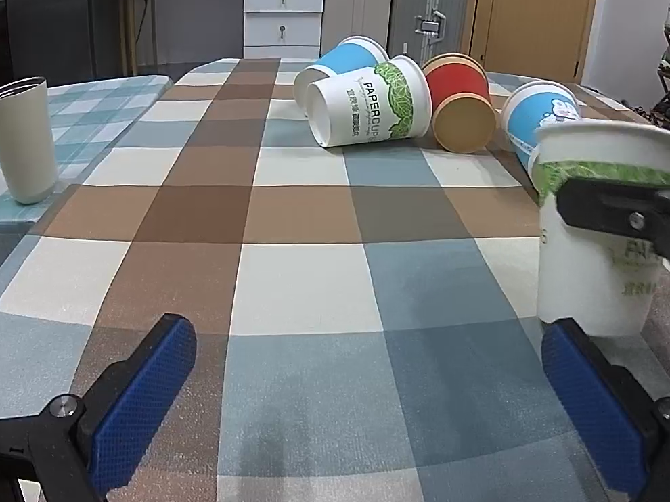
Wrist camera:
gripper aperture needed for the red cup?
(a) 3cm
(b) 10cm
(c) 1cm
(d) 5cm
d
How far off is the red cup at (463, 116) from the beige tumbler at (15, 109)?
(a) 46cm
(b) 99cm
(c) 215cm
a
